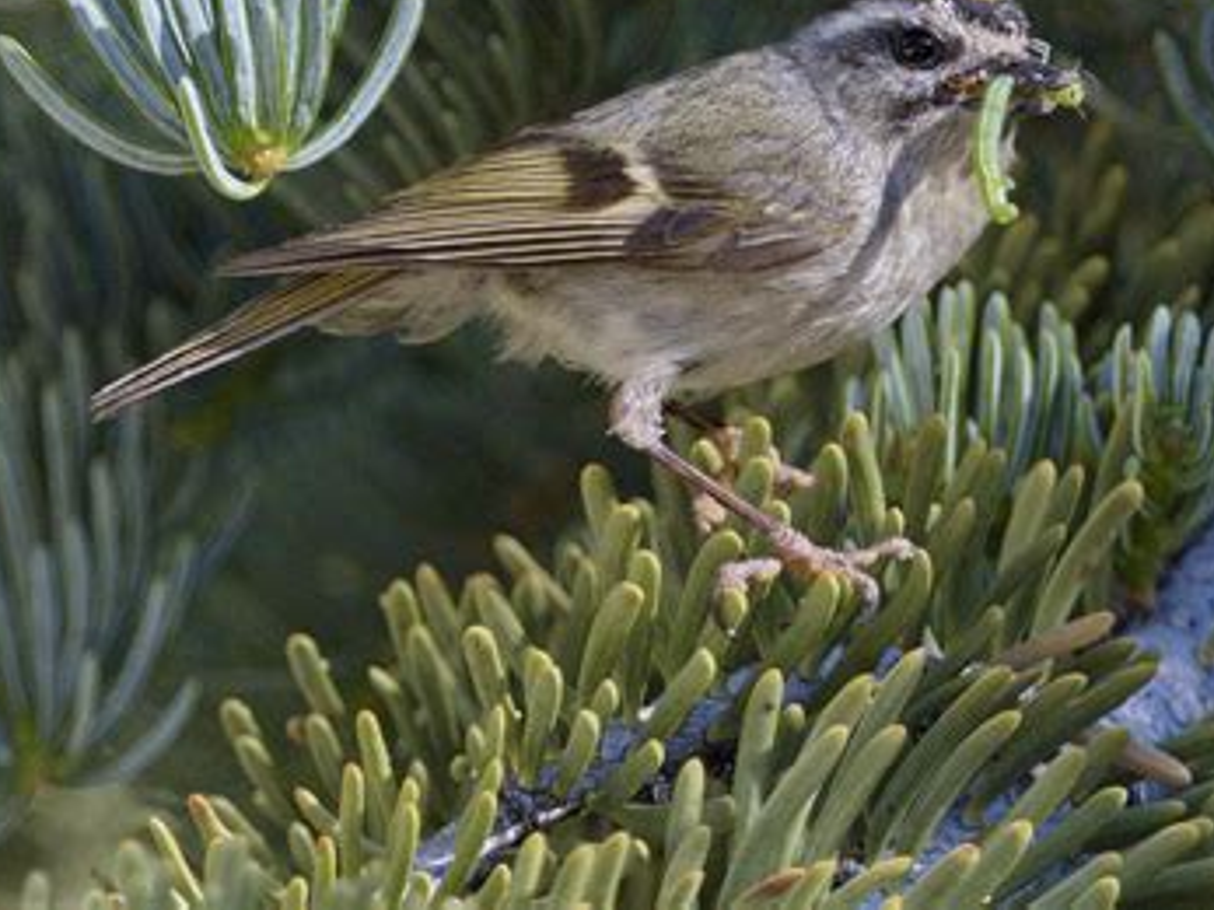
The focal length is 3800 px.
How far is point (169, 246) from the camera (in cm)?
30.0
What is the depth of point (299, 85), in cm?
21.3
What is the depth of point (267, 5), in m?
0.212
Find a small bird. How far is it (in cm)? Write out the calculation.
Location: (683, 222)
Opposite edges: (96, 411), (1075, 82)
Size in pixels = sqrt((1075 - 96)^2 + (411 - 82)^2) = 1033 px
Actual size ≈ 9.3 cm
Distance = focal length * actual size / size in pixels = 3800 * 9.3 / 1033 = 34.2 cm
